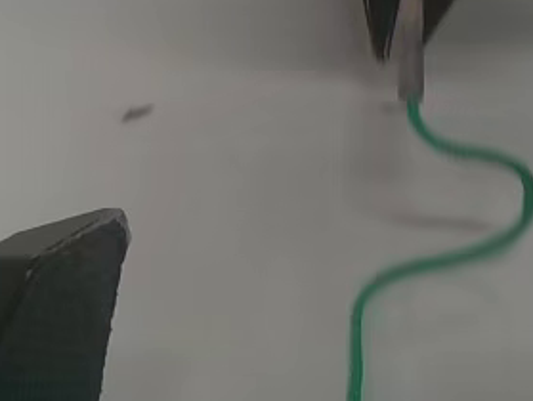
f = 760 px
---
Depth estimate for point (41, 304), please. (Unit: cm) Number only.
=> 7.5
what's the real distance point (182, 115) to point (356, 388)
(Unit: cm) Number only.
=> 7.8
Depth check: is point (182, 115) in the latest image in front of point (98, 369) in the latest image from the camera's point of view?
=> no
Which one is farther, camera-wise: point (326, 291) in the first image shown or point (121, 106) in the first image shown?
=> point (121, 106) in the first image shown
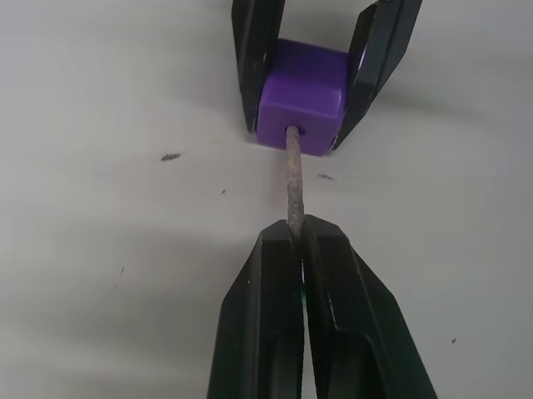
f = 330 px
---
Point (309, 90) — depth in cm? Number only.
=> 11.1
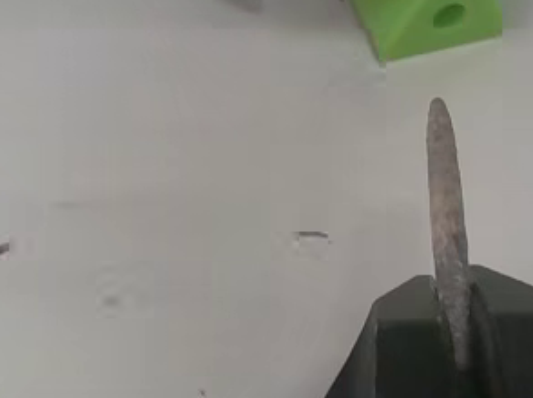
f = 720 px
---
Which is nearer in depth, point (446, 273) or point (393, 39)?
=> point (446, 273)
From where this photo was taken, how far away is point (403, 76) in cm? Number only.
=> 16.3
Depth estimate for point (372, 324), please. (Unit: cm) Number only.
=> 7.8
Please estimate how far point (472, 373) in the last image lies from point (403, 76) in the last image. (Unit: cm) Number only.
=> 10.1
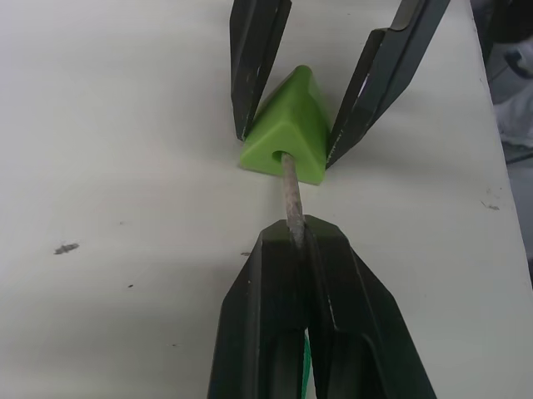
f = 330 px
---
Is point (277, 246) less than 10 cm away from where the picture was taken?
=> yes
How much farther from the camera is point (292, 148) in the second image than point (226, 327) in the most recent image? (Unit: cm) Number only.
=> 5.1
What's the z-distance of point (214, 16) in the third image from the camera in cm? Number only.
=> 17.5
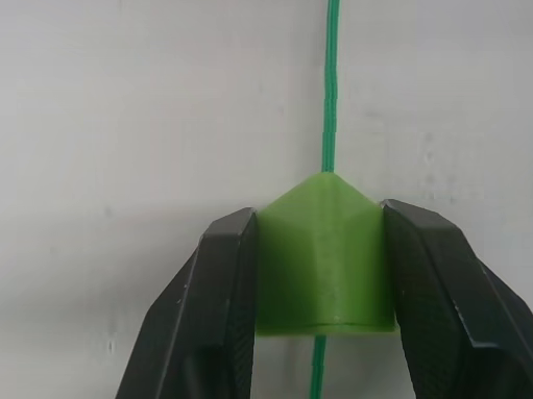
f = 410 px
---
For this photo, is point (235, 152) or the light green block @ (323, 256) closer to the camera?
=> light green block @ (323, 256)
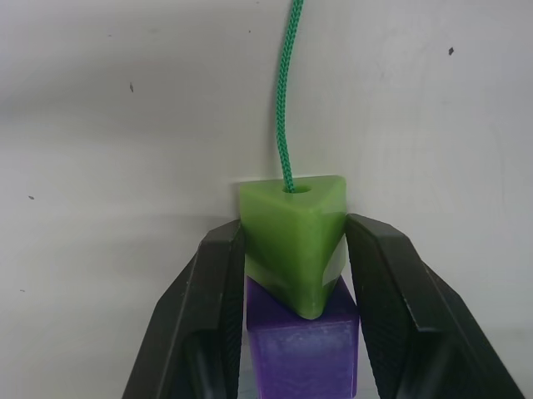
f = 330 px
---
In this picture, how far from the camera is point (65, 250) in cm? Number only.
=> 10.7
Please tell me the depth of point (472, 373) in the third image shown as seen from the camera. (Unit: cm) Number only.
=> 7.4
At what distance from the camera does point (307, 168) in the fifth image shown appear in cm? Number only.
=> 10.3
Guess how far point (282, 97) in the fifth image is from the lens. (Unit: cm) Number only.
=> 10.6
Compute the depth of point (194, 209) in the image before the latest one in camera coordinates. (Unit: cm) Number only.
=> 10.5
